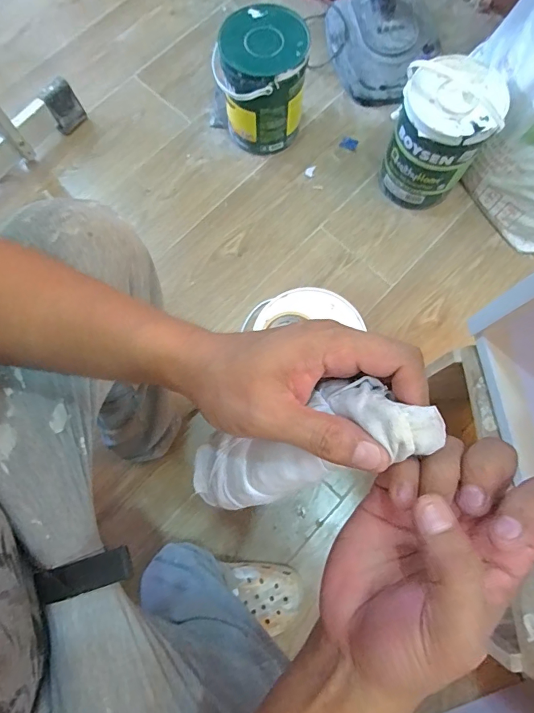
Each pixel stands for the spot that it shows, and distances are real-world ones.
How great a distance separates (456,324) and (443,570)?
30.18 inches

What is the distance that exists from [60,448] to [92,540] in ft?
0.278

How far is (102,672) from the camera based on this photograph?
309mm

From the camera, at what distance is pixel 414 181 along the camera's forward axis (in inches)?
33.55

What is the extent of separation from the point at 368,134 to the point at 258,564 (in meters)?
0.946

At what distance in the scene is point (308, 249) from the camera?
91.3cm

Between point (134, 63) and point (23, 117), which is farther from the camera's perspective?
point (134, 63)

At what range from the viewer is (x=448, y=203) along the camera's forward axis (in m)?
0.931

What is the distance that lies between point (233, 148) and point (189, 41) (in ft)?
1.141

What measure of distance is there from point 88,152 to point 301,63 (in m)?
0.514

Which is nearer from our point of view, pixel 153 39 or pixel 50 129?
pixel 50 129

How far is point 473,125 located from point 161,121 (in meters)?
0.656

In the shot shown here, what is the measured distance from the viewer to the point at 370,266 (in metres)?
0.900

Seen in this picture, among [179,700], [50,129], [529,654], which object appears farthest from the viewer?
[50,129]

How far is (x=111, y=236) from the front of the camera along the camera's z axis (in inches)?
14.69

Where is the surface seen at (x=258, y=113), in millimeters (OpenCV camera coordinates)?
(-18, -486, 839)

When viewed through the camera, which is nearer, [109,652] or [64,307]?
[64,307]

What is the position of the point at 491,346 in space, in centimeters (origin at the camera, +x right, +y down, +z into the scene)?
(26.0, -1.1, 48.9)

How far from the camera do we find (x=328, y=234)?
3.006 feet

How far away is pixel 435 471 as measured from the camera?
0.677 feet

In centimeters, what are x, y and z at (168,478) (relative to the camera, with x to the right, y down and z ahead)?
(-18.6, 23.1, 78.6)

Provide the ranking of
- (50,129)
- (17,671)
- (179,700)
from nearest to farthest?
(17,671)
(179,700)
(50,129)

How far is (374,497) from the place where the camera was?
0.236 metres
